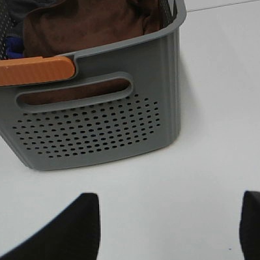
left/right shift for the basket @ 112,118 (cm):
left: 6.4
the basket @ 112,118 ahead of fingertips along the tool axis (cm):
26.4
